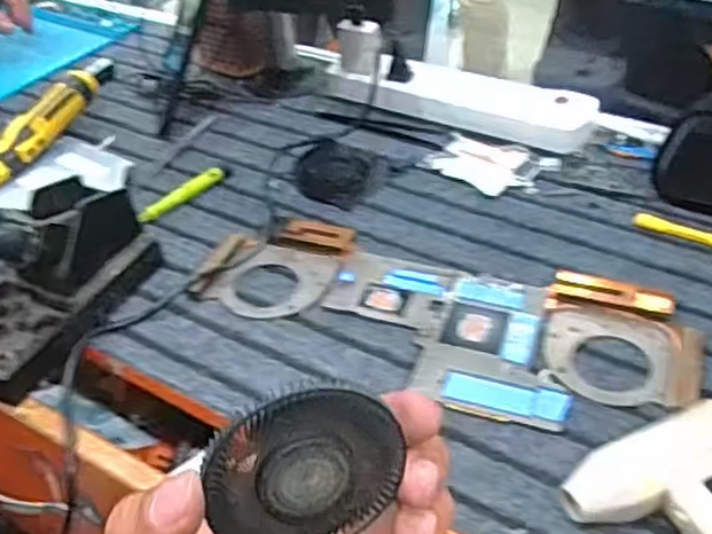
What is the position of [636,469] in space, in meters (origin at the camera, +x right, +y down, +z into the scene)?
(0.150, 0.108, 0.426)

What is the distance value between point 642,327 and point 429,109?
321mm

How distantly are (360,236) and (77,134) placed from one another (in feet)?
1.113

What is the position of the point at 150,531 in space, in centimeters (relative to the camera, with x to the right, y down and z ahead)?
(-5.6, 7.2, 21.9)

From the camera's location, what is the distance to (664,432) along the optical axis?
0.442 metres

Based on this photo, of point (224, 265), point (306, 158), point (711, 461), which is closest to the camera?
point (711, 461)

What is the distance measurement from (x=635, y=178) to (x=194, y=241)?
0.376 meters

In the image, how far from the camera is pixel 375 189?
681 millimetres

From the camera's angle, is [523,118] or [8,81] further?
[8,81]

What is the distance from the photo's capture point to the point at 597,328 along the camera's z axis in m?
0.538

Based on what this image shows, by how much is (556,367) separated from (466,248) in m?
0.137

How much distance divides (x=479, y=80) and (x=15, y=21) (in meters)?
0.539

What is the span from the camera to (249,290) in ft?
1.935

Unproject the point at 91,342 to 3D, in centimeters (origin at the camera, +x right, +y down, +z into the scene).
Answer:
(-18.4, 5.2, 55.1)

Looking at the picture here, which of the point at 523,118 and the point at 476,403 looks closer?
the point at 476,403

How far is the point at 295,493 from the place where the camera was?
9.05 inches

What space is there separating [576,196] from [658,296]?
5.35 inches

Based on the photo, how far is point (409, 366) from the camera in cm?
52.1

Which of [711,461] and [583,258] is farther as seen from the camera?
[583,258]

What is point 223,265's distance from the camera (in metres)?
0.605

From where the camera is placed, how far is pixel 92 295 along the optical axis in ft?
1.846

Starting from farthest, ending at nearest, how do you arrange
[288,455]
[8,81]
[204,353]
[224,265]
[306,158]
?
[8,81]
[306,158]
[224,265]
[204,353]
[288,455]

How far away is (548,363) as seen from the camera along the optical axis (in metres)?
0.515
